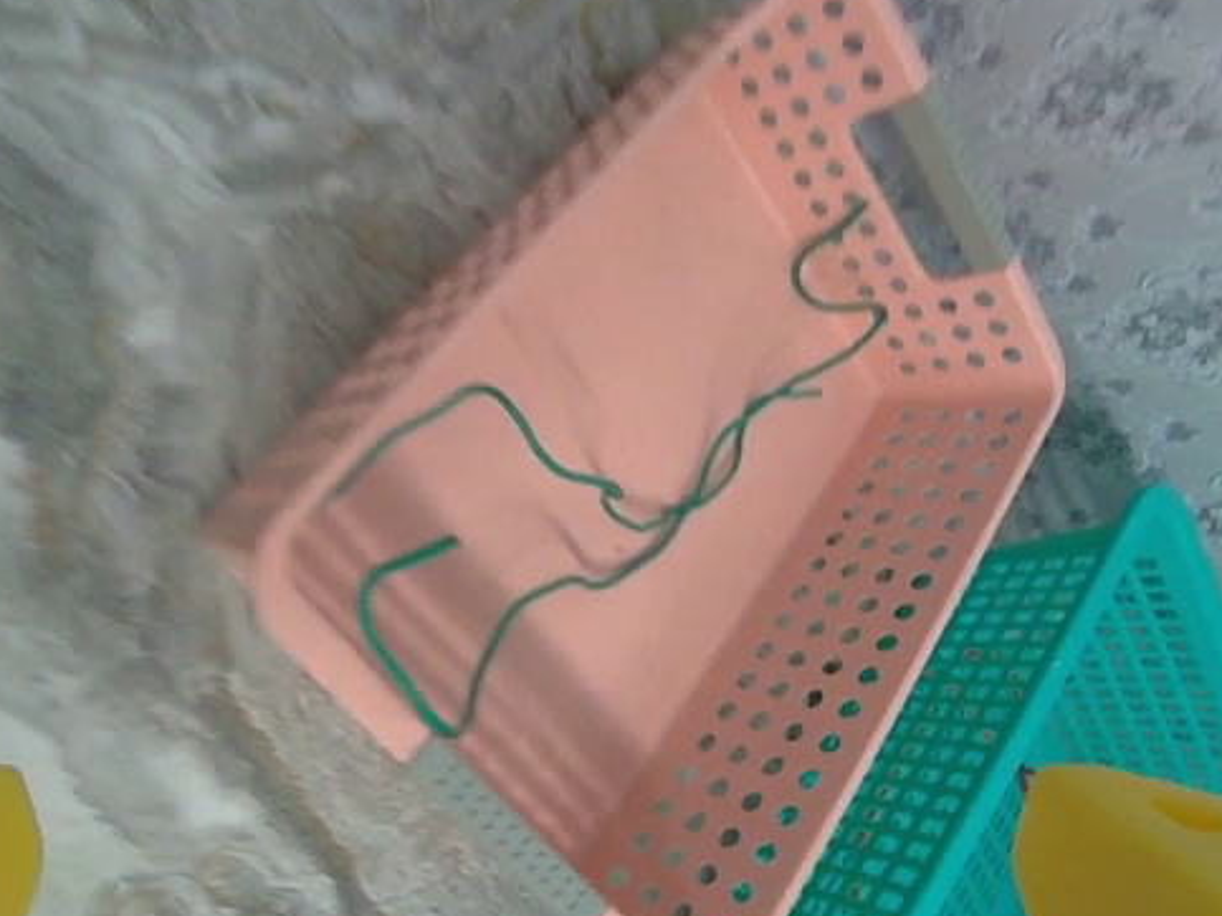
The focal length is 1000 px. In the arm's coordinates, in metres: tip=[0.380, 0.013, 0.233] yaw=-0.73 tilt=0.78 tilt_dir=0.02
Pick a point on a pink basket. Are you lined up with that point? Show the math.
Pink basket: at (681, 727)
Going straight down, the gripper lands at: (59, 615)
Offset right in the image: about 0.225 m
Offset up in the image: about -0.058 m
Image right, in the arm's axes = (cos(yaw), sin(yaw)) = (cos(-0.73), sin(-0.73)) = (0.745, -0.667)
Image up, in the arm's axes = (-sin(yaw), cos(yaw)) = (0.667, 0.745)
Move = offset right * image right + offset up * image up = 0.225 * (0.745, -0.667) + (-0.058) * (0.667, 0.745) = (0.129, -0.193) m
Target = tip + move = (0.380, 0.013) + (0.129, -0.193) = (0.509, -0.180) m
Distance to move = sqrt(0.129^2 + (-0.193)^2) = 0.232 m
Lined up (within 0.02 m)? 0.232 >= 0.02, so no
